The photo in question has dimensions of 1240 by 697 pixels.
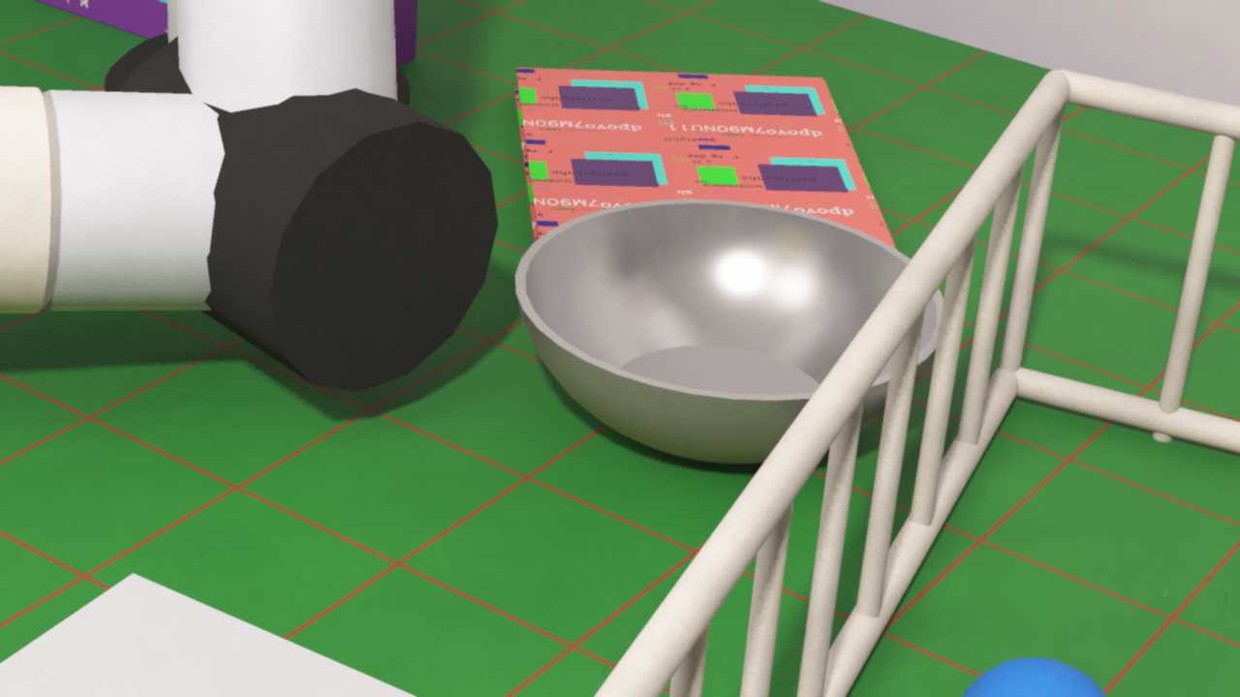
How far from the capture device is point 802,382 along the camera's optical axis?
0.74m

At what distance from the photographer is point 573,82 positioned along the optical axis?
0.92 m

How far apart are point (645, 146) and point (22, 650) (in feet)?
1.24

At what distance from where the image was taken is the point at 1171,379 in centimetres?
71.9

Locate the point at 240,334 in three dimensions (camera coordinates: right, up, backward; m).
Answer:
(-0.108, 0.004, -0.682)

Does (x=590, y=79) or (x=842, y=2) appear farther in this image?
(x=842, y=2)

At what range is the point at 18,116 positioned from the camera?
0.65m

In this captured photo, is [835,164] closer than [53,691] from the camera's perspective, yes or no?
No

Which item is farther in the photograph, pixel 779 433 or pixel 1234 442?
pixel 1234 442

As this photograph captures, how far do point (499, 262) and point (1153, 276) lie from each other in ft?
0.74

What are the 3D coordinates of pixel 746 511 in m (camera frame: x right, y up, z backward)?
(0.025, -0.032, -0.472)

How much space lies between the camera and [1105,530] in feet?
2.24

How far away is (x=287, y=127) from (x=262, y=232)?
32 mm

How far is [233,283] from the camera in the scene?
0.65 m

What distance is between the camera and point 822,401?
51.3 cm

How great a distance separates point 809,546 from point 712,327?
11.3cm

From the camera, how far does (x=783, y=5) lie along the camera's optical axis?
40.97 inches
